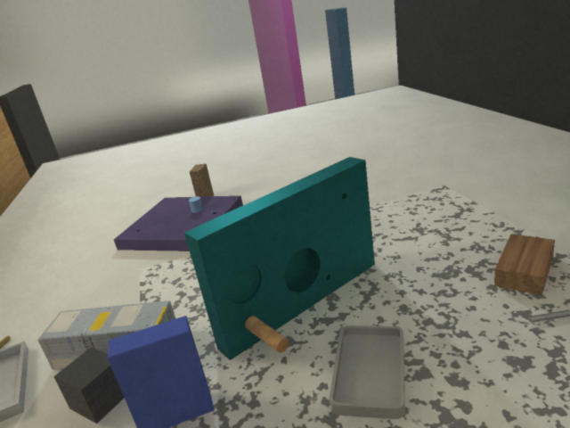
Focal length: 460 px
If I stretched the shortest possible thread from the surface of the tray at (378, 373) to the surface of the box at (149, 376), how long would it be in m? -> 0.094 m
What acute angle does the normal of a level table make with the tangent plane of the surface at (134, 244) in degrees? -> 1°
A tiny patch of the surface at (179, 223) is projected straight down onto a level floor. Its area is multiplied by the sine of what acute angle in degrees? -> 90°
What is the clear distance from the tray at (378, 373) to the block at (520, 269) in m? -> 0.118 m
